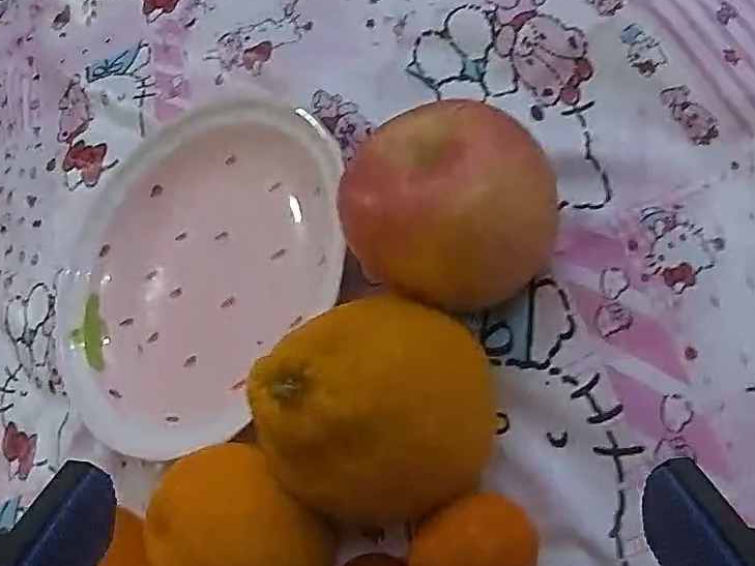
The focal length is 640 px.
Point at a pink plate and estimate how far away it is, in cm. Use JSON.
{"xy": [212, 242], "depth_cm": 34.6}
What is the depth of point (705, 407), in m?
0.20
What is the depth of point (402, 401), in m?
0.19
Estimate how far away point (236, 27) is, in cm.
39.5
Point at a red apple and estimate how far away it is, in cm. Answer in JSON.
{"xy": [448, 214], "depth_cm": 21.3}
